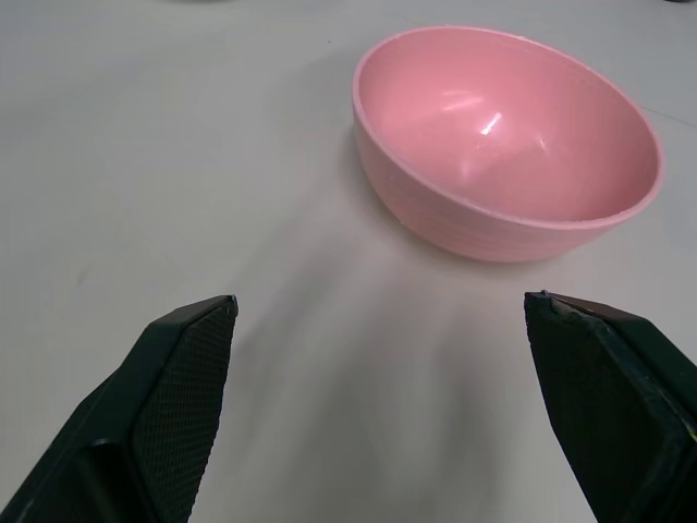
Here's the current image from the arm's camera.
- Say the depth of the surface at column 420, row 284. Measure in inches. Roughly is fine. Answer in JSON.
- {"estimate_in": 8}
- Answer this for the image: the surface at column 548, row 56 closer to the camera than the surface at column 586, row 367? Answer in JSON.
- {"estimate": false}
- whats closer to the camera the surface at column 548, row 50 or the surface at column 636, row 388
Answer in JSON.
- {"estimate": "surface at column 636, row 388"}
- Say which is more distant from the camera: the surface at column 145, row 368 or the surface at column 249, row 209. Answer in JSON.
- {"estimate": "surface at column 249, row 209"}
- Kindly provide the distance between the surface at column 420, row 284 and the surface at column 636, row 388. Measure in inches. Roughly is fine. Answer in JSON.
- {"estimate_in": 5}
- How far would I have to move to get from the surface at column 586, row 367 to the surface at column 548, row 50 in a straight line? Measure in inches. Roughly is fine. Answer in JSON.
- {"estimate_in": 8}
